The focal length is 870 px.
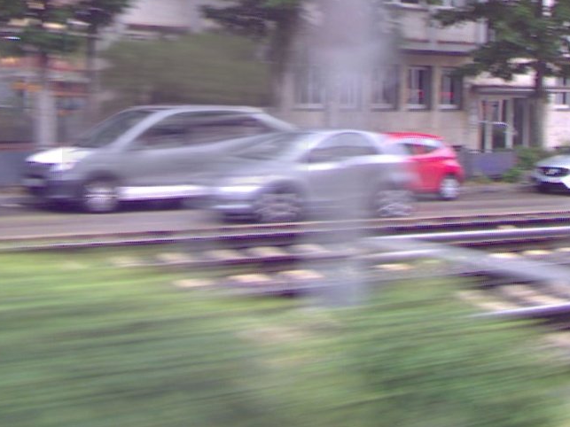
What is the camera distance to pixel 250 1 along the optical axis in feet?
63.9

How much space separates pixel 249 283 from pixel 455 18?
1932cm

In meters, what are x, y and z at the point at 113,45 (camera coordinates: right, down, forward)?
(-4.49, -4.21, 22.25)

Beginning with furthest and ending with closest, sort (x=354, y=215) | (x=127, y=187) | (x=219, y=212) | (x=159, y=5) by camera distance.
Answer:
(x=159, y=5)
(x=127, y=187)
(x=219, y=212)
(x=354, y=215)

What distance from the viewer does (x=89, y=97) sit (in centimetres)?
2207

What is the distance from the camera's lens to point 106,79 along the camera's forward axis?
876 inches

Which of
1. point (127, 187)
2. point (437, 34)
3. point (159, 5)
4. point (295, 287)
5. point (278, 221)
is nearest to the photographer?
point (295, 287)

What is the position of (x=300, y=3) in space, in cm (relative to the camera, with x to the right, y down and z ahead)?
(39, -525, 2264)

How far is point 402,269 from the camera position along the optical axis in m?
3.80

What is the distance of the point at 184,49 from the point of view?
23.6 meters

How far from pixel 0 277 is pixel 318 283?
9.24 ft

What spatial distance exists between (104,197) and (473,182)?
11677 millimetres

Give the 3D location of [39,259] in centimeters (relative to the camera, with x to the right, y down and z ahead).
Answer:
(-258, 47, 899)

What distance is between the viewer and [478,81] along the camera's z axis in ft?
99.2

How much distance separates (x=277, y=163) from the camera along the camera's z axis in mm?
13638

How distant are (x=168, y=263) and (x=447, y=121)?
22.8 m

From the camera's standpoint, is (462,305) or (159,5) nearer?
(462,305)

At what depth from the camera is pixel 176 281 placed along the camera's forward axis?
774 cm

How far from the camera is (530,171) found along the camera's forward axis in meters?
23.5

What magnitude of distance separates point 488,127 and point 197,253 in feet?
81.8

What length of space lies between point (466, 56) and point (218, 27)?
6.97 meters

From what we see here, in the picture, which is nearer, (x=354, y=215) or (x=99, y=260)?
(x=354, y=215)
